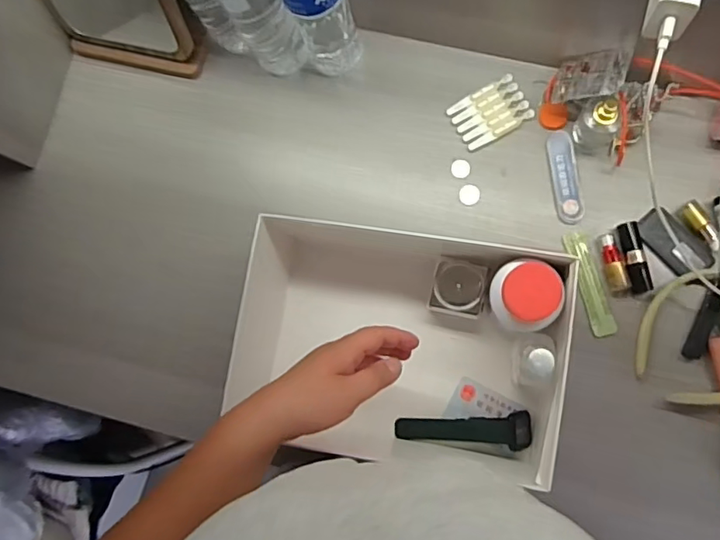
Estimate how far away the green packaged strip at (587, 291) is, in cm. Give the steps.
Edge pixels: (573, 232), (607, 337)
Actual size ~ 11.6 cm
Size in pixels = sqrt((607 - 573)**2 + (337 - 232)**2) = 110 px
Focal length ~ 560 px
Distance from the camera = focal length * actual size / size in pixels = 560 * 11.6 / 110 = 59.1 cm
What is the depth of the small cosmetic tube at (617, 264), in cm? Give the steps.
Edge pixels: (604, 234), (622, 295)
Actual size ~ 6.7 cm
Size in pixels = sqrt((622 - 604)**2 + (295 - 234)**2) = 64 px
Distance from the camera = focal length * actual size / size in pixels = 560 * 6.7 / 64 = 58.6 cm
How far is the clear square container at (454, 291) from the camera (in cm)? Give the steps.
Edge pixels: (465, 260), (454, 315)
Actual size ~ 5.8 cm
Size in pixels = sqrt((465 - 454)**2 + (315 - 260)**2) = 56 px
Distance from the camera = focal length * actual size / size in pixels = 560 * 5.8 / 56 = 58.0 cm
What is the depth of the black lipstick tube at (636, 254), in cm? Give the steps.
Edge pixels: (624, 222), (643, 295)
Actual size ~ 7.9 cm
Size in pixels = sqrt((643 - 624)**2 + (295 - 222)**2) = 75 px
Distance from the camera = focal length * actual size / size in pixels = 560 * 7.9 / 75 = 59.0 cm
